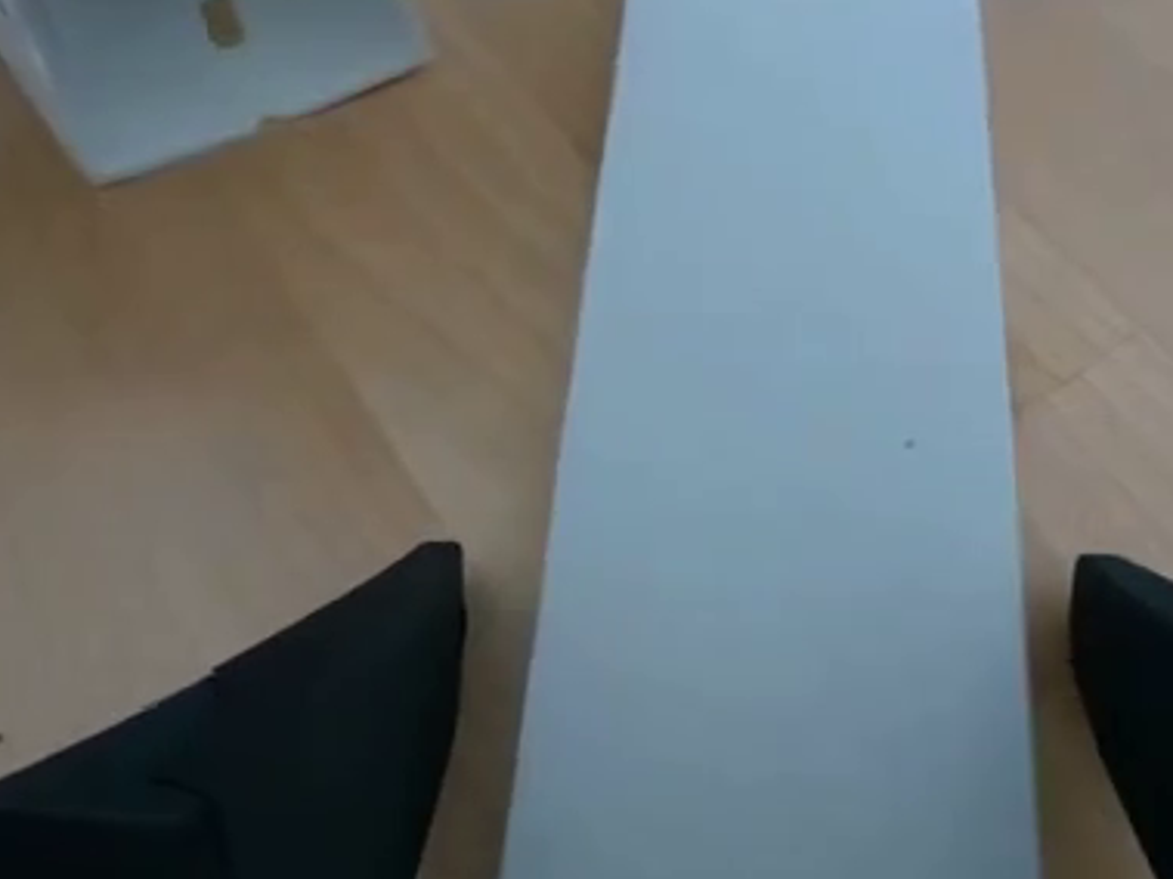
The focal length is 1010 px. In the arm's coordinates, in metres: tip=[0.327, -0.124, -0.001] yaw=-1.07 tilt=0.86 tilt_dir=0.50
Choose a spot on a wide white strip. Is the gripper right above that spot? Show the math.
Wide white strip: pixel (772, 827)
Going straight down, the gripper lands at: (758, 599)
Error right in the picture ≈ -0.001 m
Error up in the picture ≈ -0.025 m
Picture right, in the arm's axes = (cos(yaw), sin(yaw)) = (cos(-1.07), sin(-1.07)) = (0.480, -0.877)
Picture up, in the arm's axes = (-sin(yaw), cos(yaw)) = (0.877, 0.480)
Move = error right × picture right + error up × picture up = -0.001 × (0.480, -0.877) + (-0.025) × (0.877, 0.480) = (-0.022, -0.011) m
Goal = tip + move = (0.327, -0.124) + (-0.022, -0.011) = (0.305, -0.135) m
Length of the move = √((-0.022)² + (-0.011)²) = 0.025 m
Lined up (within 0.02 m)? 0.025 ≥ 0.02, so no
